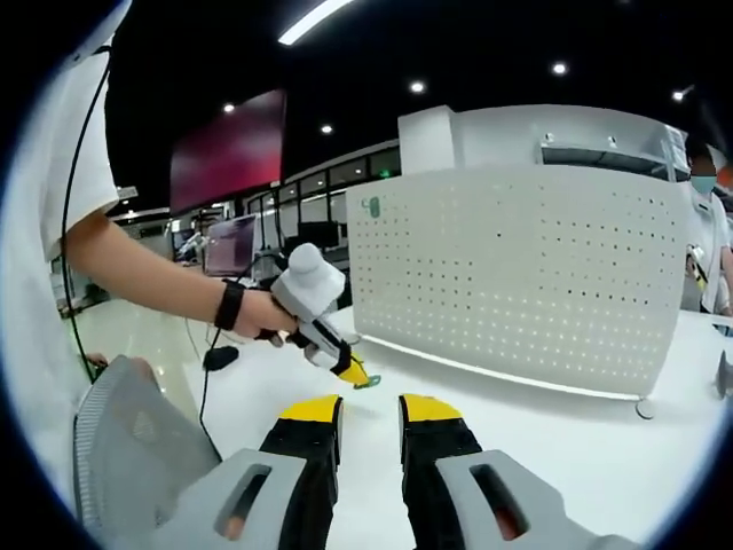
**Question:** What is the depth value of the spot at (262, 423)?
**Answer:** About 0.298 meters from the camera.

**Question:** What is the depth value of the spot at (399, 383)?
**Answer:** About 0.407 meters from the camera.

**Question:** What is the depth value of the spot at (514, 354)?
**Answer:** About 0.359 meters from the camera.

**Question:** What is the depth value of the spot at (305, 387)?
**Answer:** About 0.400 meters from the camera.

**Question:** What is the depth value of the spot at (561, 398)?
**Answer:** About 0.279 meters from the camera.

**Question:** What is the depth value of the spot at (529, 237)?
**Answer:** About 0.313 meters from the camera.

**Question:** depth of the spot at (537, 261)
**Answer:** Somewhere near 0.311 meters.

